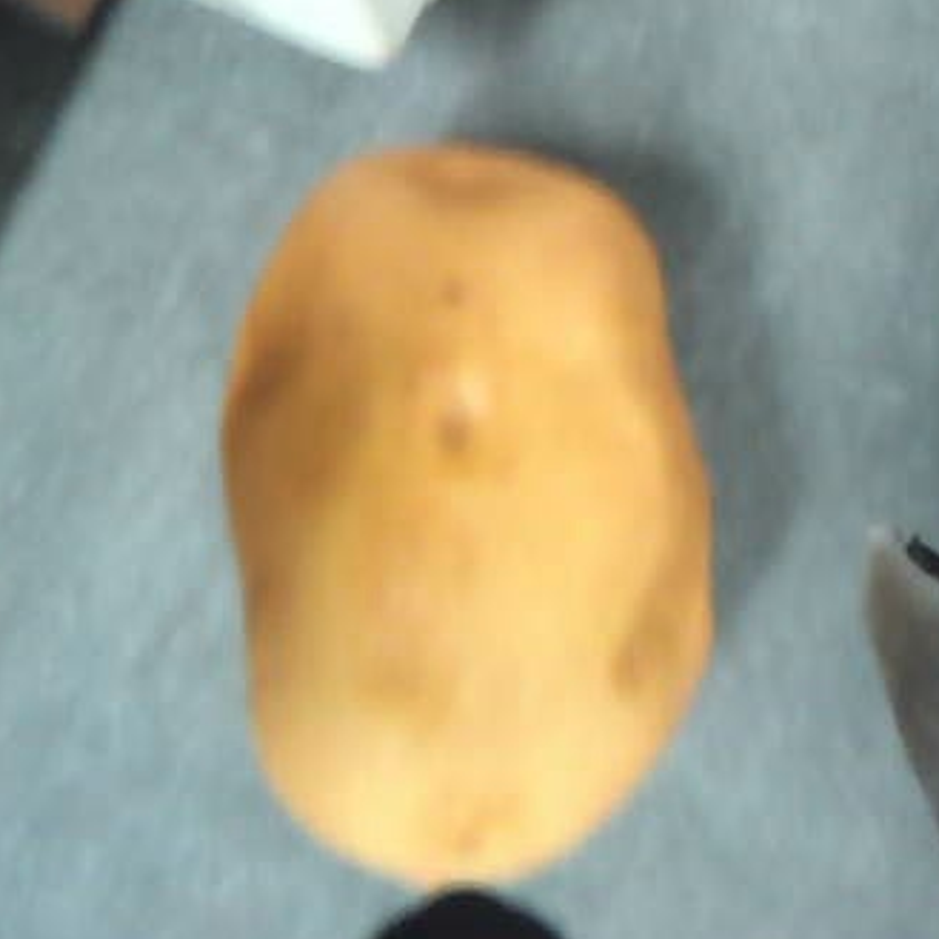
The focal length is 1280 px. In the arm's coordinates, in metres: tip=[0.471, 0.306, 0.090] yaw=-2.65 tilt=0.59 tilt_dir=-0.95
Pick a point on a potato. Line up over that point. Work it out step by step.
Potato: pixel (469, 503)
Spot straight below the gripper: (457, 560)
Gap right in the image ≈ 0.002 m
Gap up in the image ≈ 0.007 m
Image right, in the arm's axes = (cos(yaw), sin(yaw)) = (cos(-2.65), sin(-2.65)) = (-0.882, -0.472)
Image up, in the arm's axes = (-sin(yaw), cos(yaw)) = (0.472, -0.882)
Move = gap right × image right + gap up × image up = 0.002 × (-0.882, -0.472) + 0.007 × (0.472, -0.882) = (0.002, -0.007) m
Goal = tip + move = (0.471, 0.306) + (0.002, -0.007) = (0.473, 0.299) m
Length of the move = √(0.002² + (-0.007)²) = 0.007 m
Already lined up (within 0.02 m)? 0.007 < 0.02, so yes
